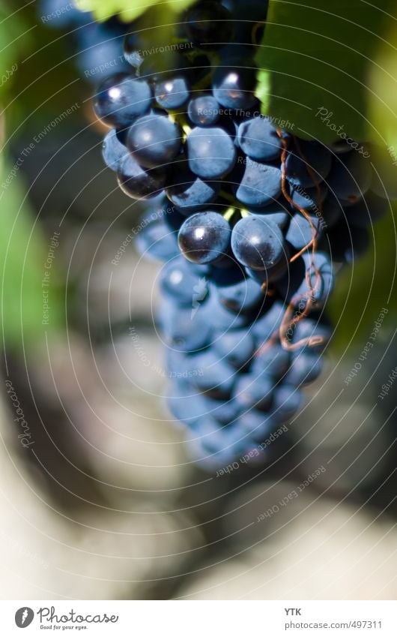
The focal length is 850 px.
- What's the camera depth reading for the dark blue grape @ <122, 100>?
A: 5.7 cm B: 41.7 cm C: 21.4 cm D: 11.0 cm
- C
- How far should the jaws open to grab the dark blue grape @ <122, 100>?
- 1.5 cm
